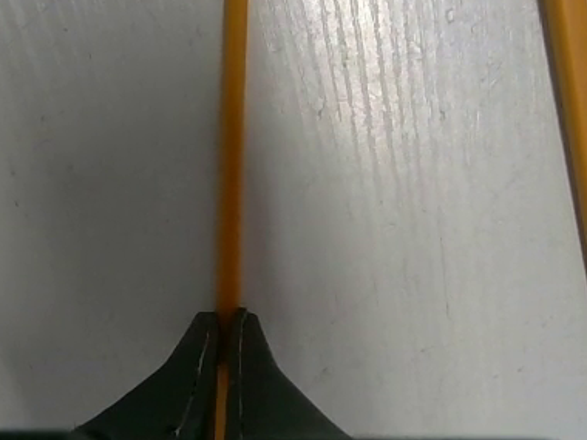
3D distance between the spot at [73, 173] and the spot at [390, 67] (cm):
7.2
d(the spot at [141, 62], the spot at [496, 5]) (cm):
7.4
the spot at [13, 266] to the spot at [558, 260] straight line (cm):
12.9
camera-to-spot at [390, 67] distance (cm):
13.1
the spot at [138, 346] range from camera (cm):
14.5
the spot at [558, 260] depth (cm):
14.8
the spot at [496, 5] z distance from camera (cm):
12.9
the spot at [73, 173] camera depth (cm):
13.1
